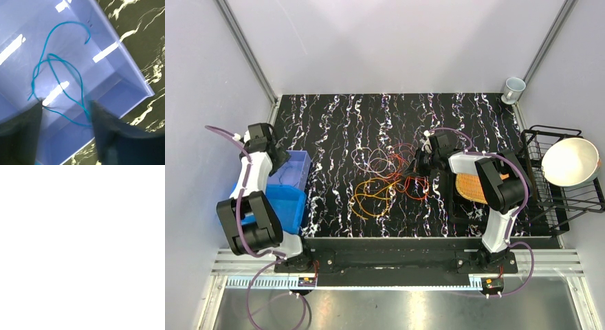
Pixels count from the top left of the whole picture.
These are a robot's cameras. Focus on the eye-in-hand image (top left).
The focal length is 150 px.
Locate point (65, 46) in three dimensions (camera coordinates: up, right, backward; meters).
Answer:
(0.054, -0.025, -0.222)

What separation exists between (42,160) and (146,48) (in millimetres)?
232

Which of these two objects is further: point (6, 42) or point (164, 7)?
point (164, 7)

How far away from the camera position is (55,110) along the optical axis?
9.74 inches

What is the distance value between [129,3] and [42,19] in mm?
132

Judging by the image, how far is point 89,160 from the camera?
0.967 ft

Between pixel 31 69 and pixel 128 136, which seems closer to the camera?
pixel 128 136

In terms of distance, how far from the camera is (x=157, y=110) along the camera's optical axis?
0.299 metres

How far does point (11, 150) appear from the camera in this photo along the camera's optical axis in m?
0.072

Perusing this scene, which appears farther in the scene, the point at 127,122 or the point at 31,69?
the point at 127,122

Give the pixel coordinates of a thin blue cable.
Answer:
(50, 56)

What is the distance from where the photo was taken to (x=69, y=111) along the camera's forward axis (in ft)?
0.831

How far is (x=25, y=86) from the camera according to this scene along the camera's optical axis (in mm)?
223

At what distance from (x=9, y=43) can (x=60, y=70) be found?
82 mm

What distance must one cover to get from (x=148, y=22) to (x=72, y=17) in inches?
4.81

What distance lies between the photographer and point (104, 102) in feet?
0.785

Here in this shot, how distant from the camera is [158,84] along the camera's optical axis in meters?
0.283

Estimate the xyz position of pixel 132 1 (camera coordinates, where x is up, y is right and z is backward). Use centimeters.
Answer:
(12.1, 7.3, -23.1)
